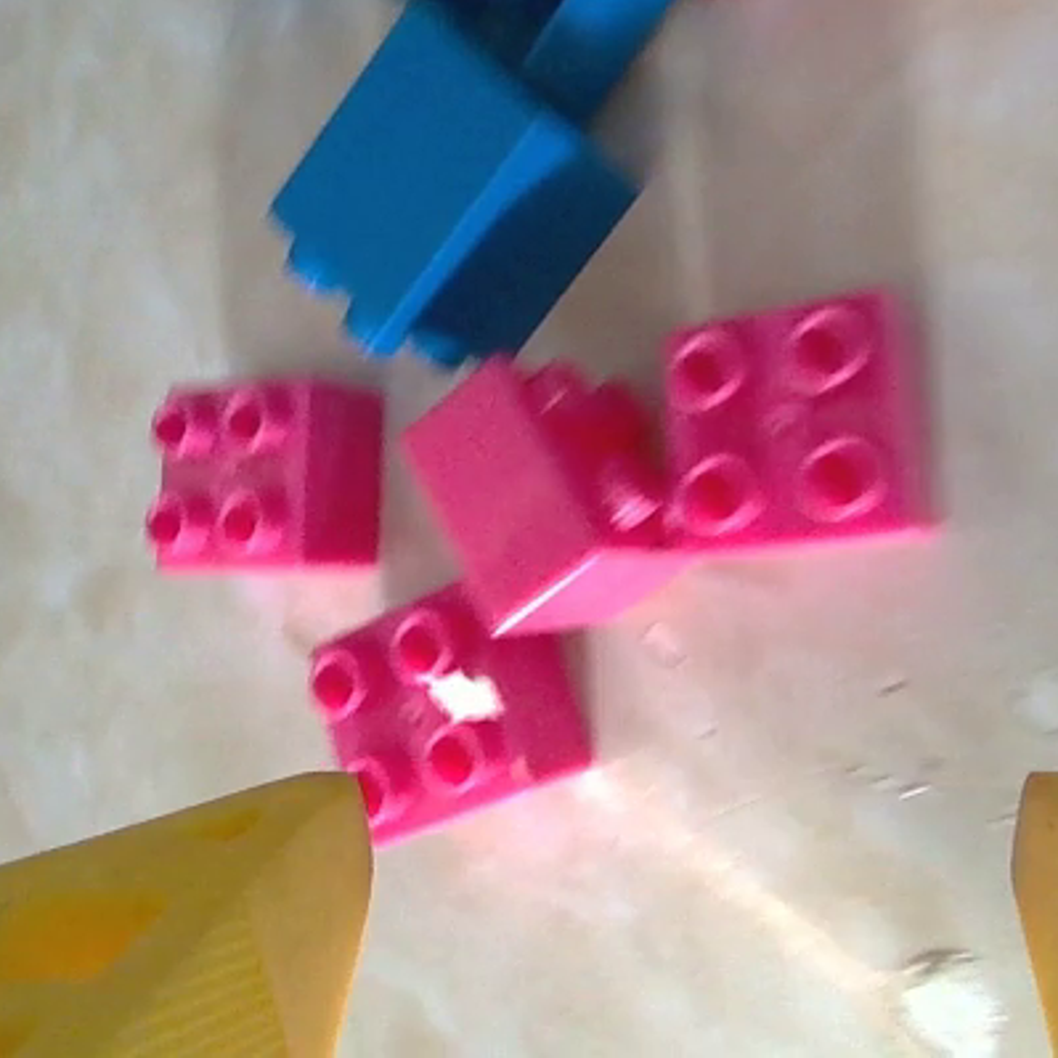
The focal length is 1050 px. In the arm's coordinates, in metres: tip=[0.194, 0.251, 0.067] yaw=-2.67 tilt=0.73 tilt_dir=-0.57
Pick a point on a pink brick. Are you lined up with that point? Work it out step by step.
Pink brick: at (271, 462)
Where the gripper would land if lowered straight down: (859, 747)
Gap right in the image ≈ -0.090 m
Gap up in the image ≈ 0.042 m
Image right, in the arm's axes = (cos(yaw), sin(yaw)) = (cos(-2.67), sin(-2.67)) = (-0.891, -0.454)
Image up, in the arm's axes = (-sin(yaw), cos(yaw)) = (0.454, -0.891)
Move = gap right × image right + gap up × image up = -0.090 × (-0.891, -0.454) + 0.042 × (0.454, -0.891) = (0.099, 0.003) m
Target = tip + move = (0.194, 0.251) + (0.099, 0.003) = (0.293, 0.254) m
Distance to move = √(0.099² + 0.003²) = 0.099 m
Lined up (within 0.02 m)? 0.099 ≥ 0.02, so no
